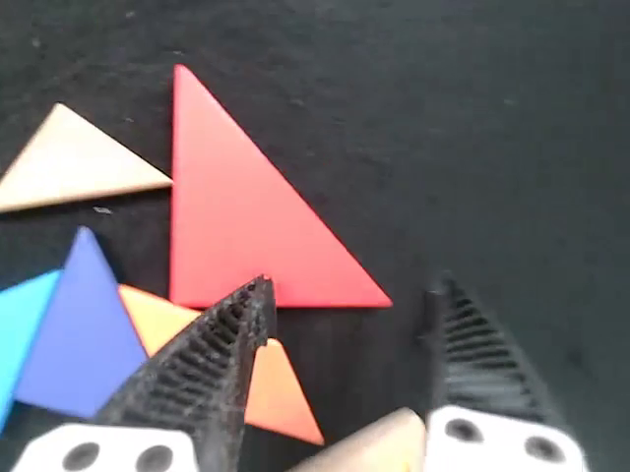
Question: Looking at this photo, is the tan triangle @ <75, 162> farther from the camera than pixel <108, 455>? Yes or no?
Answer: Yes

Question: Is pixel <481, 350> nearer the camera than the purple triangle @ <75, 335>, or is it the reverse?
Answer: Pretty sure it's pixel <481, 350>.

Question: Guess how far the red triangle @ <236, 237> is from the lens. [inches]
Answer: Its depth is about 5.6 in.

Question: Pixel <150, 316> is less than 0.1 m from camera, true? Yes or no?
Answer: No

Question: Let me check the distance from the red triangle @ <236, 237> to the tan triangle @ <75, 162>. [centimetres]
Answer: Just about 5.1 cm.

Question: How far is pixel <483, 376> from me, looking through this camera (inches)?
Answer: 3.5 in.

